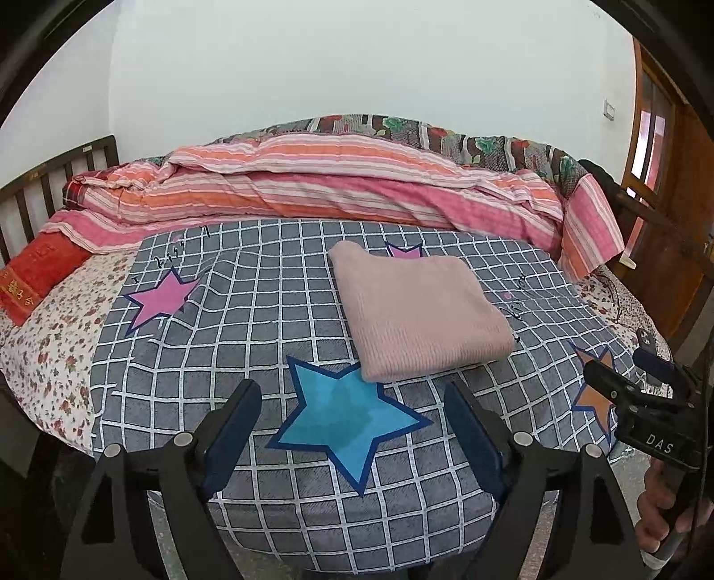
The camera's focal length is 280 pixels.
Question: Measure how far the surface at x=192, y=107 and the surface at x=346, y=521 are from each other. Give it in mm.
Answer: 1185 millimetres

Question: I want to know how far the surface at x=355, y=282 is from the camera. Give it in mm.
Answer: 400 millimetres

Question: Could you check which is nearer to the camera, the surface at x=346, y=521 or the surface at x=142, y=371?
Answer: the surface at x=346, y=521

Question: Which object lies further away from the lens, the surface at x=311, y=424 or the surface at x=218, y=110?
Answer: the surface at x=218, y=110

